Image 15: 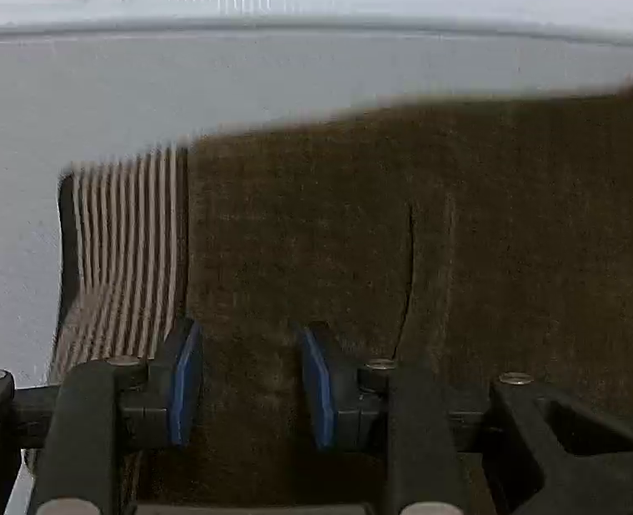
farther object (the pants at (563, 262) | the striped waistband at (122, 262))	The pants
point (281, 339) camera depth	7.1 inches
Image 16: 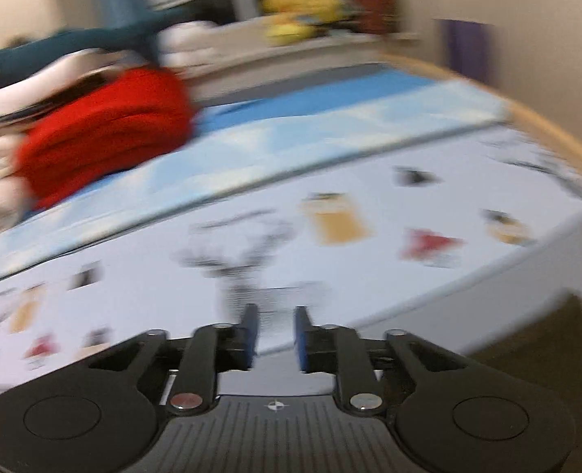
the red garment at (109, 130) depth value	25.9 inches
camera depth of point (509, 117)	22.5 inches
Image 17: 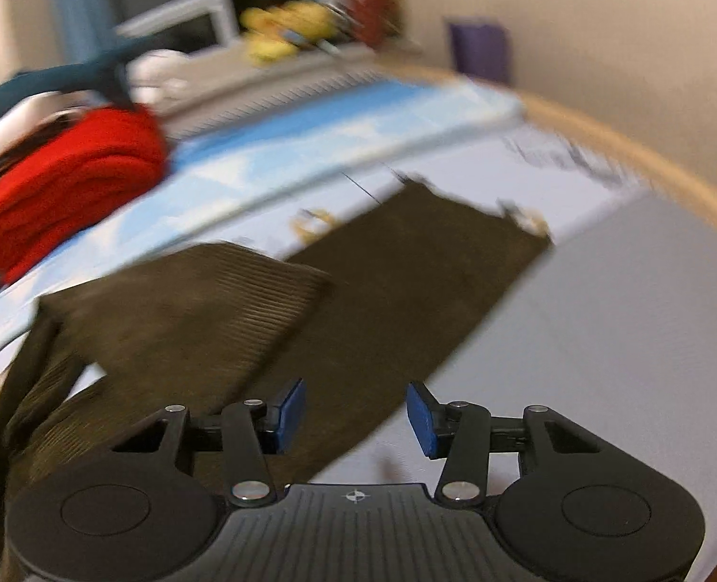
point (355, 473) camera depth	9.2 inches
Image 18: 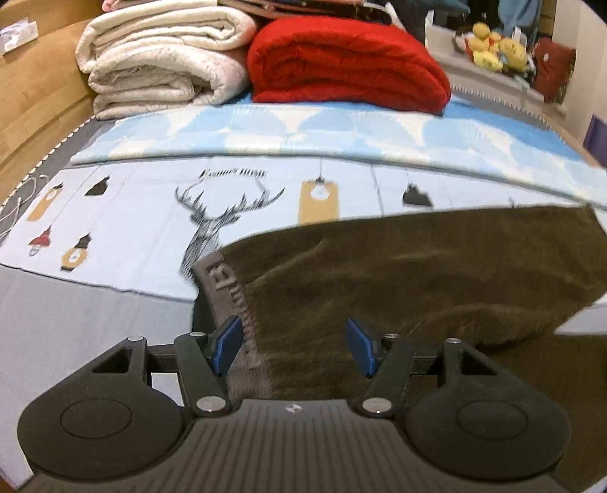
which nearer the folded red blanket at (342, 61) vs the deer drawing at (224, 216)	The deer drawing
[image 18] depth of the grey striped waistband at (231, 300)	11.5 inches
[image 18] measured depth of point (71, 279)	13.0 inches
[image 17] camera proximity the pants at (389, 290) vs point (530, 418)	Point (530, 418)
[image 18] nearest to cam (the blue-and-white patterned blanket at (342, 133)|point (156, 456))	Point (156, 456)
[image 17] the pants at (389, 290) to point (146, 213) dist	19.7 inches
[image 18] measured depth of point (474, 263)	13.3 inches
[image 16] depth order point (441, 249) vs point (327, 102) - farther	Point (327, 102)
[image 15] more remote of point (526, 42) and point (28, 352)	Point (526, 42)
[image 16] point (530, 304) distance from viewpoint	11.1 inches
